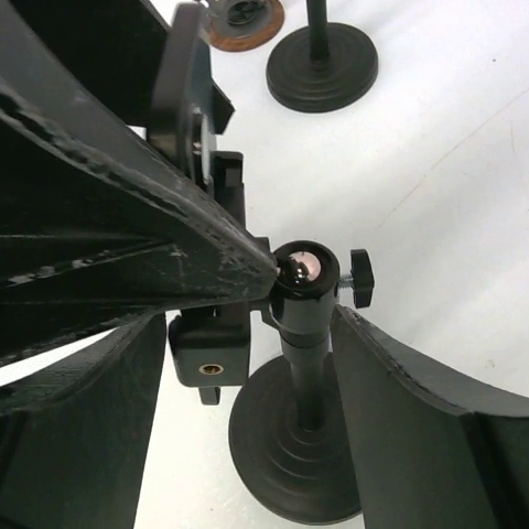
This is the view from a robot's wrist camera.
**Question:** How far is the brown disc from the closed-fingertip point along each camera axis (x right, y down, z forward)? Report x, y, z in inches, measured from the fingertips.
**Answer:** (-1.2, -10.6, 13.2)

